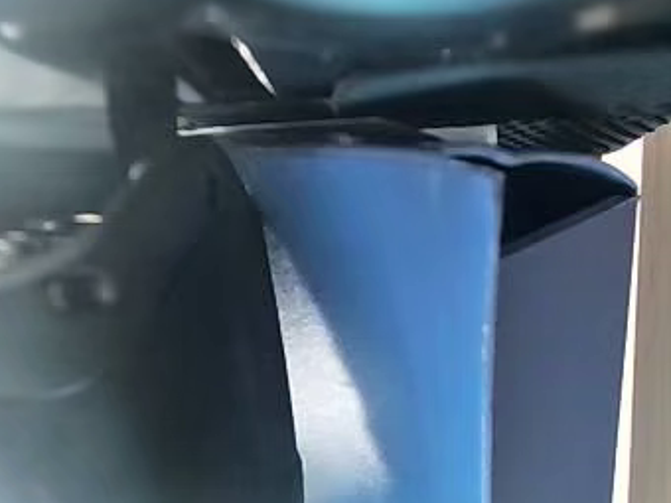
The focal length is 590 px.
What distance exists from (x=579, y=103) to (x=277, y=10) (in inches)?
1.29

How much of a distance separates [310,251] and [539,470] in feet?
0.15

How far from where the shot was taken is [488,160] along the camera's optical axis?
6.4 centimetres

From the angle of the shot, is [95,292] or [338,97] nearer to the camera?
[95,292]

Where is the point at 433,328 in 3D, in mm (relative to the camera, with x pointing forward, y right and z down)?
(63, 10, 8)

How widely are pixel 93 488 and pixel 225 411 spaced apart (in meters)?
0.01

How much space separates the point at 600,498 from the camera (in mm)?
86

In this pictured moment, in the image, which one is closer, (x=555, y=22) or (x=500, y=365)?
(x=555, y=22)

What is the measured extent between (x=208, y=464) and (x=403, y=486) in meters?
0.02

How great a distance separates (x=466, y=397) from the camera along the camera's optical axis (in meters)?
0.06

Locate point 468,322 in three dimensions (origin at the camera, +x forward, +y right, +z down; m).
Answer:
(0.060, 0.014, 0.007)

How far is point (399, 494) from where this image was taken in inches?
2.80

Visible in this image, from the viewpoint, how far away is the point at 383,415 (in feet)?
0.23

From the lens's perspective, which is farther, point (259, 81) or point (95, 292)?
point (259, 81)

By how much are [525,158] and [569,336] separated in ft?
0.09

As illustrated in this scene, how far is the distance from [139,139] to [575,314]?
5.7 centimetres

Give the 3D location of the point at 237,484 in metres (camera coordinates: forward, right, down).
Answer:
(0.063, -0.011, 0.025)

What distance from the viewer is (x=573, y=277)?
78 mm

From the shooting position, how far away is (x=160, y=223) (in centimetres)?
5.6

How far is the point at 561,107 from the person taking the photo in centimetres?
6.8

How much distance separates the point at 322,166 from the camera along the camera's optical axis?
66 mm
